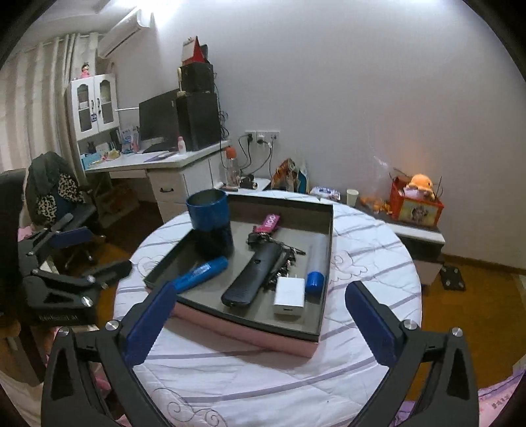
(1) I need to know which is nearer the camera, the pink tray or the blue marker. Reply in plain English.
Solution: The pink tray is nearer the lens.
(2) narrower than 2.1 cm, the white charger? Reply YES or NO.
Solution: NO
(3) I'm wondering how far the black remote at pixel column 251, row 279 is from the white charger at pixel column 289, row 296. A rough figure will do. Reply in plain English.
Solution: Roughly 6 cm.
